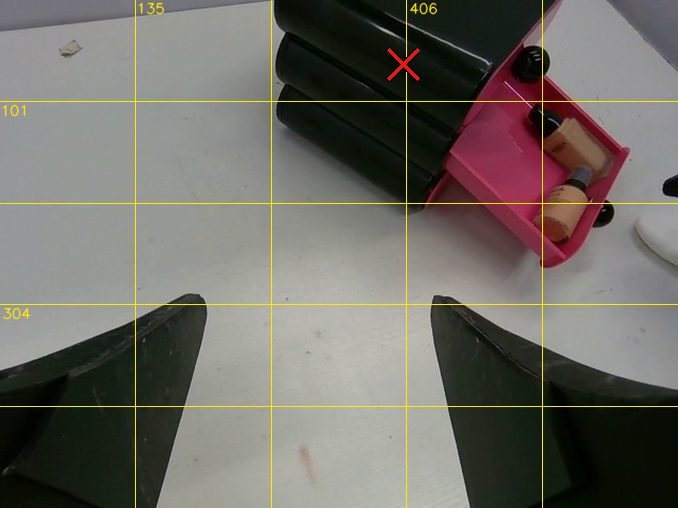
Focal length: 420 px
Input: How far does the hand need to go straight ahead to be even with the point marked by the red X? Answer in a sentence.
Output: The point marked by the red X is 0.241 metres ahead.
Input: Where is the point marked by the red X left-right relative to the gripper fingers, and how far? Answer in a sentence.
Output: It comes to 0.060 metres to the right.
